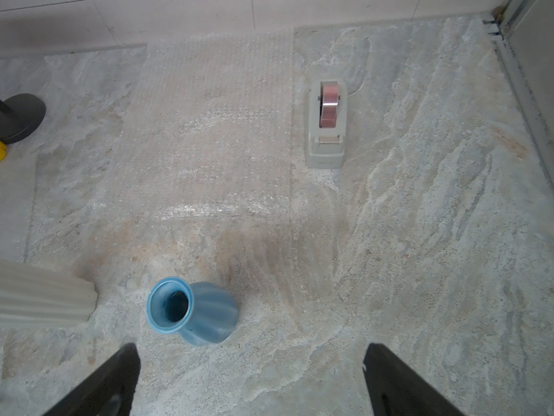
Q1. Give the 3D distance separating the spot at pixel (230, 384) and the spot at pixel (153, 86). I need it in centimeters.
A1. I get 50.1 centimeters.

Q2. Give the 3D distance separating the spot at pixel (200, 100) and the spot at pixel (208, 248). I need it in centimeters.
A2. I get 27.1 centimeters.

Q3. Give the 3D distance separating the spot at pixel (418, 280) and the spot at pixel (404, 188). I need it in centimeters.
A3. I get 11.5 centimeters.

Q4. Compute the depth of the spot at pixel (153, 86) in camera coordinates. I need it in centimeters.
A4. About 45.4 centimeters.

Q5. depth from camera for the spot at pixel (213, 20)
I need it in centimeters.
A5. Close to 51.6 centimeters.

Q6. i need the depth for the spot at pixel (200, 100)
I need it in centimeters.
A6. 43.0 centimeters or so.

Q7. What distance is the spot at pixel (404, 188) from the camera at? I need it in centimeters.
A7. The camera is 33.9 centimeters from the spot at pixel (404, 188).

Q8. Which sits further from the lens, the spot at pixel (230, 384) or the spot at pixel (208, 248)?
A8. Looks like the spot at pixel (208, 248).

